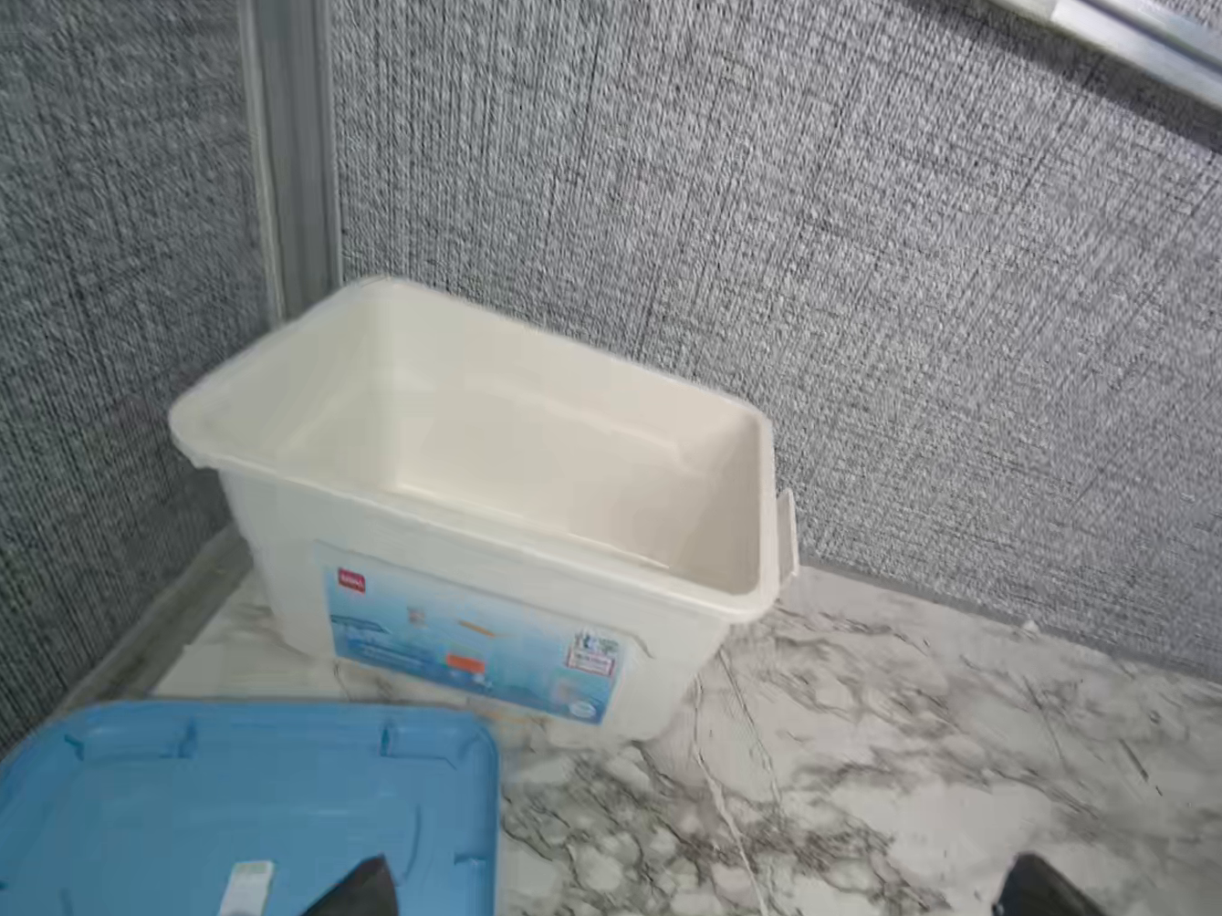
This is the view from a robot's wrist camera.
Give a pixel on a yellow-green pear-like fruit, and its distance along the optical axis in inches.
Not found

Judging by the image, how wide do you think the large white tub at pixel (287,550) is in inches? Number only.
12.5

